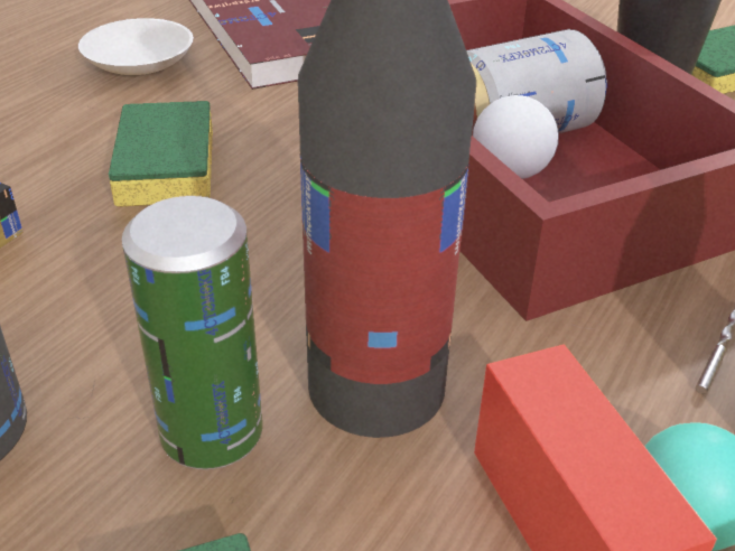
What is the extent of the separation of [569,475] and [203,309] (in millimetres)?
167

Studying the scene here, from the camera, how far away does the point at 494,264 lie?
549 millimetres

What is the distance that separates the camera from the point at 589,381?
1.332ft

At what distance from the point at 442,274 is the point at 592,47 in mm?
334

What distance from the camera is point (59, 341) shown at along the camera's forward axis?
0.513 metres

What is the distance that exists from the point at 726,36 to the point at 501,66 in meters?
0.295

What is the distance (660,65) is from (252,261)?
32.8cm

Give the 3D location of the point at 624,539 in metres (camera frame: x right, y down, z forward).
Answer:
(0.098, 0.101, 0.341)

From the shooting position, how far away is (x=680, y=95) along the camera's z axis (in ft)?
2.053

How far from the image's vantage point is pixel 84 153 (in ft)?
2.215

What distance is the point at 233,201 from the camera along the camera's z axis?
0.629m

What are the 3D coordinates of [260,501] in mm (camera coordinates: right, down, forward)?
(-52, 109, 429)

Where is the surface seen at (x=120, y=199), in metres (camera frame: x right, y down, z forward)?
(-0.173, -0.053, 0.615)

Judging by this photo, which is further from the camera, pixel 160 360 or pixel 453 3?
pixel 453 3

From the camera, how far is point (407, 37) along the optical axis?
336 mm

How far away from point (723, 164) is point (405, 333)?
249mm

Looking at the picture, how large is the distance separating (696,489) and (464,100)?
7.59 inches

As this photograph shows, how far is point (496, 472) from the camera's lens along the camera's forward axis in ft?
1.410

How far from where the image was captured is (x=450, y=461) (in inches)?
17.71
